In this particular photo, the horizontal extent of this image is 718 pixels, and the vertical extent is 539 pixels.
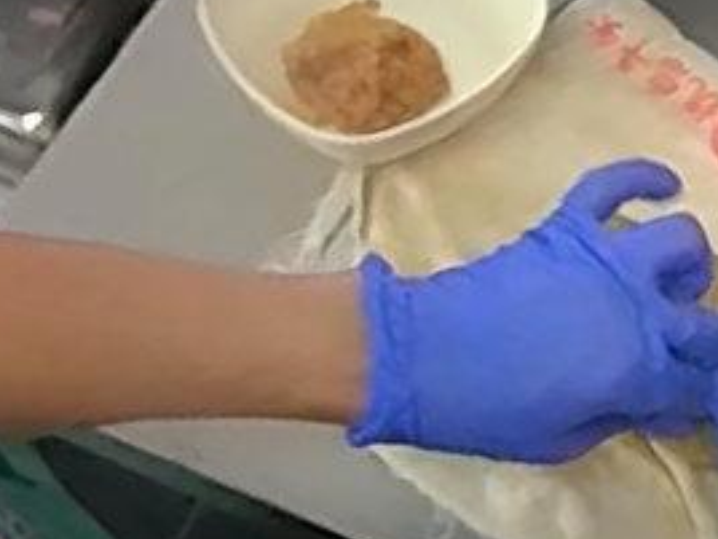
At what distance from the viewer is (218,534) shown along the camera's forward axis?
1.006m

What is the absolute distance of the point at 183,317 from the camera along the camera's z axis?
500 mm

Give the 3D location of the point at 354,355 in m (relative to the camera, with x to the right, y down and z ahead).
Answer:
(-0.001, 0.028, 0.514)

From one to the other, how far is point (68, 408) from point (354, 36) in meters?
0.258

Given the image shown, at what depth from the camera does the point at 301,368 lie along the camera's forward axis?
0.507 meters

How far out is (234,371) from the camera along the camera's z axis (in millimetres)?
503

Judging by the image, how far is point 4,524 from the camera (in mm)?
363

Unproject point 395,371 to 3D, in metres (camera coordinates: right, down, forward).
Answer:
(0.012, 0.033, 0.508)

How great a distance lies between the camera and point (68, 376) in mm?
494

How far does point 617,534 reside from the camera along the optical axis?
592 mm

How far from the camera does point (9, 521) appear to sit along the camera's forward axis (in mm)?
365

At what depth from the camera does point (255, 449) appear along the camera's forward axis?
63.3cm

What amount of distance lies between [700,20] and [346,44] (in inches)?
7.57

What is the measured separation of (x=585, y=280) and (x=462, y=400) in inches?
2.37

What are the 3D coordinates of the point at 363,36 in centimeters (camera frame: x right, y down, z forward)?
(0.3, -10.2, 69.7)
